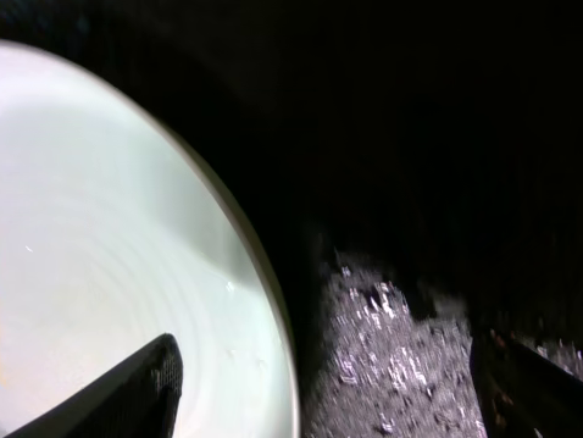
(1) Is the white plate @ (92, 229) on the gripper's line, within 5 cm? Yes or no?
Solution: No
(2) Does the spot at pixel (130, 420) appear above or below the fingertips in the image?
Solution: Below
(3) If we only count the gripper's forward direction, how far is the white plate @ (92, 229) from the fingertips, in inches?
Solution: 1.9 in
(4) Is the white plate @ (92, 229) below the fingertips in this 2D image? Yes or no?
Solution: No
